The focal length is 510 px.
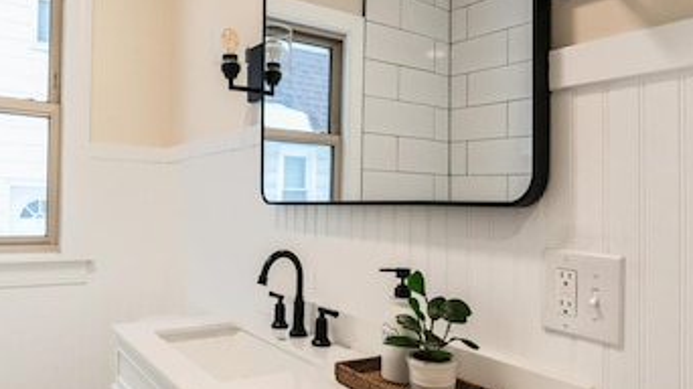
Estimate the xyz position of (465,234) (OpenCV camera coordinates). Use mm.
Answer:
(208, 74, 1014)

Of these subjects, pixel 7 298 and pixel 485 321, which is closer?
pixel 485 321

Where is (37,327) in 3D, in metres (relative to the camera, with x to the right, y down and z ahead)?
(-1.19, 0.51, 1.77)

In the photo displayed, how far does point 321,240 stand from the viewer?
1.34 meters

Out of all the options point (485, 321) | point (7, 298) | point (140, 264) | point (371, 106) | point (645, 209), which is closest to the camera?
point (645, 209)

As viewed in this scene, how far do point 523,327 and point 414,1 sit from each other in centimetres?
67

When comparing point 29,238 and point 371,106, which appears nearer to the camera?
point 371,106

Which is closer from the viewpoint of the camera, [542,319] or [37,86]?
[542,319]

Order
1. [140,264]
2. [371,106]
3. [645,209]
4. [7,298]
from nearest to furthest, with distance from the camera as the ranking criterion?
[645,209], [371,106], [7,298], [140,264]

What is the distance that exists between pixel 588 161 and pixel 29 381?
1953mm

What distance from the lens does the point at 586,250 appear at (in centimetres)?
86

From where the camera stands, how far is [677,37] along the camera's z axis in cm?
78

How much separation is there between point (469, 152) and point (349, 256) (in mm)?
416

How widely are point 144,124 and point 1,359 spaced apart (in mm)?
1073

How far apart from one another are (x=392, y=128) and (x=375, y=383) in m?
0.53

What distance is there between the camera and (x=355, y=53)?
1.23 m

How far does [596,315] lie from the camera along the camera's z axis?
85cm

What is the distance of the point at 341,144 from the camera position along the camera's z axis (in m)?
1.27

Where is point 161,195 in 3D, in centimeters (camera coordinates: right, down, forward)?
(-81, 0, 209)

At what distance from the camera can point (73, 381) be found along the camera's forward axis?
1.85 meters

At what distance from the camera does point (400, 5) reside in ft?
3.71

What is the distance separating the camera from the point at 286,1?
4.68 feet

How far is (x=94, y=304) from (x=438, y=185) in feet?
5.08
